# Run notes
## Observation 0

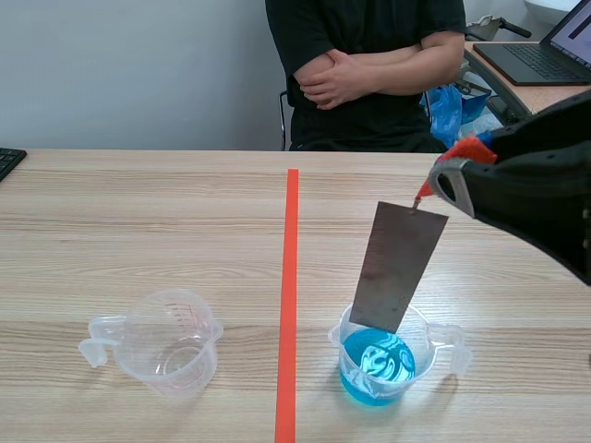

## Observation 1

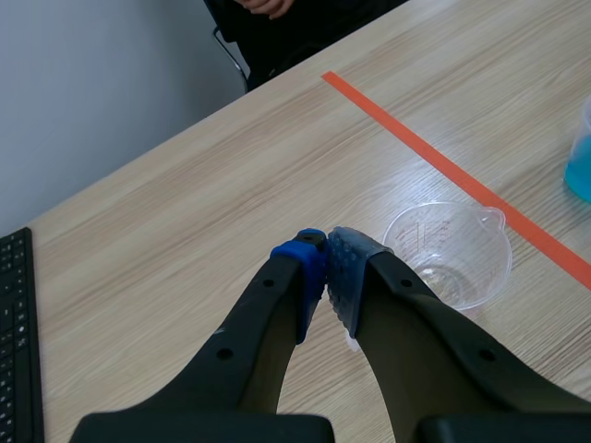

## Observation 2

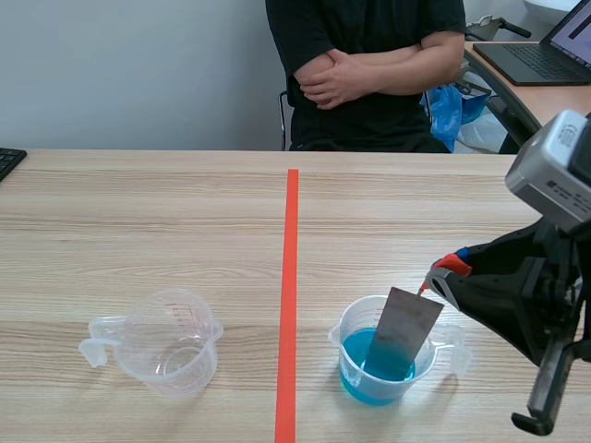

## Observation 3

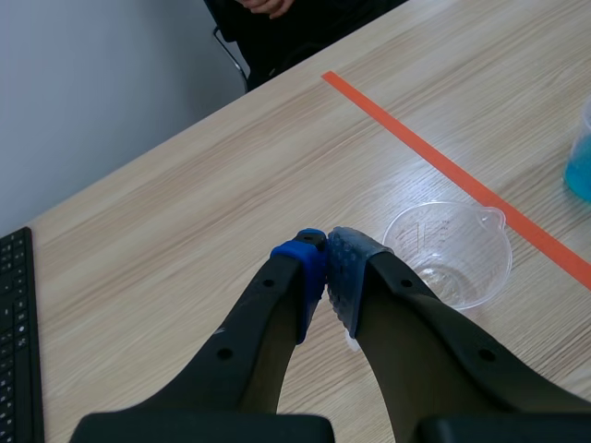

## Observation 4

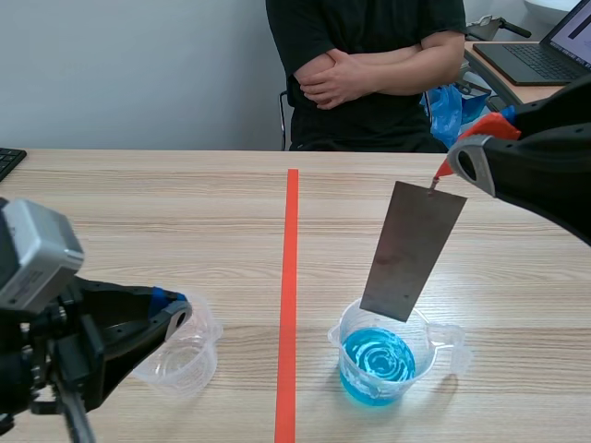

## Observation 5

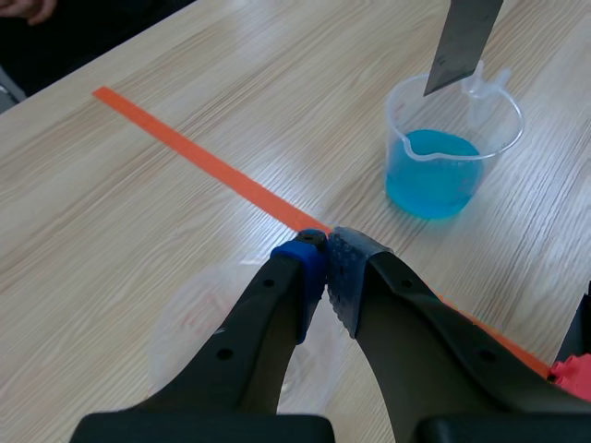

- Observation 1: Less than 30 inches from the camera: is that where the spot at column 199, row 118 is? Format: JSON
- {"value": false}
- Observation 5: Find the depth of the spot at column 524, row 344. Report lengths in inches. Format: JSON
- {"value_in": 9.7}
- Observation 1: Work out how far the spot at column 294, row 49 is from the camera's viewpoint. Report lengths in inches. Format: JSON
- {"value_in": 33.8}
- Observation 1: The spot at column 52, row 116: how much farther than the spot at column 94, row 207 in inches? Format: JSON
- {"value_in": 5.2}
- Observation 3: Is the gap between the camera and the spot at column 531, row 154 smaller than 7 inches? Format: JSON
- {"value": false}
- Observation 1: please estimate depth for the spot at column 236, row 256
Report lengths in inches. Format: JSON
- {"value_in": 16.9}
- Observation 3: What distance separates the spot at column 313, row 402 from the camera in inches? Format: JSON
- {"value_in": 12.6}
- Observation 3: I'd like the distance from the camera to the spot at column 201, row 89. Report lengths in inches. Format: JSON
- {"value_in": 41.0}
